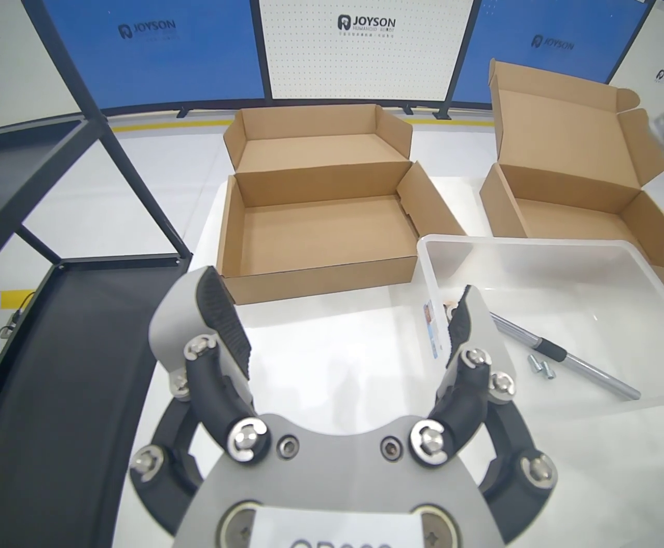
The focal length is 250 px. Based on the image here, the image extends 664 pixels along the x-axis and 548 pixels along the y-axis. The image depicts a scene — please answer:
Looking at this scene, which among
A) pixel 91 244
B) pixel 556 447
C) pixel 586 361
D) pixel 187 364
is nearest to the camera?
pixel 187 364

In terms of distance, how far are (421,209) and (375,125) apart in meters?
0.283

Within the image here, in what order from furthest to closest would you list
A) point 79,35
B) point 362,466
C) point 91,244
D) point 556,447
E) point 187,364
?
point 79,35 → point 91,244 → point 556,447 → point 187,364 → point 362,466

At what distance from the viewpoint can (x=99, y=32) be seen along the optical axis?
1.450 m

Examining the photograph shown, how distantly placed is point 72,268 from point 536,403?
3.202 ft

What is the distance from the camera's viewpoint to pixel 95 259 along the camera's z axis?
61.5 centimetres

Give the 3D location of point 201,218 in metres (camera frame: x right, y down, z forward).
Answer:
(-0.668, -0.303, 1.295)

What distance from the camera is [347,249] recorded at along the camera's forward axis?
15.48 inches

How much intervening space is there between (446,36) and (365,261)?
2112mm

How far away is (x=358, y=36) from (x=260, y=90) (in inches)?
29.59

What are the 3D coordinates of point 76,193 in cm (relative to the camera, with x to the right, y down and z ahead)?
(-151.8, -49.5, 139.6)

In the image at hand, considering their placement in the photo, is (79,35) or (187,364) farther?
(79,35)

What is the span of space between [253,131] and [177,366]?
0.577 meters

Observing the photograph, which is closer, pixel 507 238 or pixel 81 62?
pixel 507 238

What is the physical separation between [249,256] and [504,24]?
2391 mm

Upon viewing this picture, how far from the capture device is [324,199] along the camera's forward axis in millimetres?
462

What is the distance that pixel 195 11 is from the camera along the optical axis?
4.610 ft

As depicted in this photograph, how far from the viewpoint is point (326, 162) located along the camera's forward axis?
0.449 meters

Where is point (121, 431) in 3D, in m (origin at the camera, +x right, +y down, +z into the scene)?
(-0.338, 0.256, 0.381)

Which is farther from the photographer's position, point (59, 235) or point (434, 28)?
point (434, 28)

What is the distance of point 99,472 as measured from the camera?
13.44 inches

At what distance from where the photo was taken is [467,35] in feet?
4.990

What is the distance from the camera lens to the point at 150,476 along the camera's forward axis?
6.3 cm
